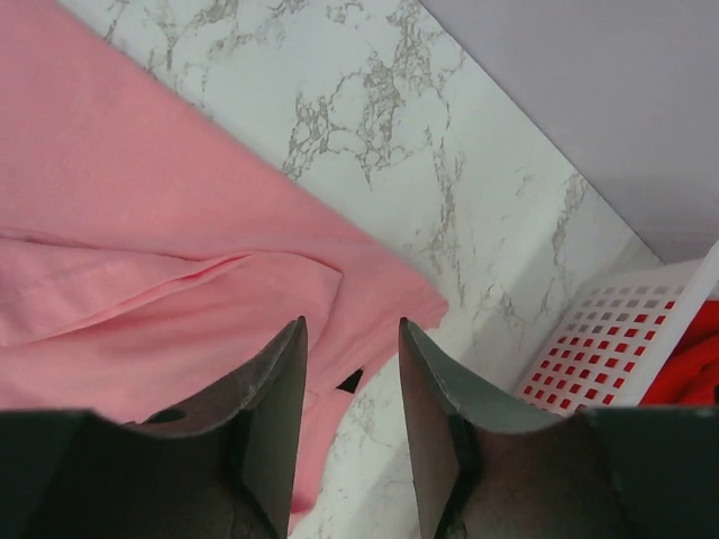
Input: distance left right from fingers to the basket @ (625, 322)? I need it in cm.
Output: 15.8 cm right or so.
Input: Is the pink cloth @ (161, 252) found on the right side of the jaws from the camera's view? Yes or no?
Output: No.
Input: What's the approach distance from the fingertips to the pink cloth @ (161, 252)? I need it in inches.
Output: Something like 3.1 in.
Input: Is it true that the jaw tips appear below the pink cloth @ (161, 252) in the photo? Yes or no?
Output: Yes.
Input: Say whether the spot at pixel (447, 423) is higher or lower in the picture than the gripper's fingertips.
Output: In the picture, the spot at pixel (447, 423) appears lower than the gripper's fingertips.
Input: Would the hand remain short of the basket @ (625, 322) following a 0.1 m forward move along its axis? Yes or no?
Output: No.
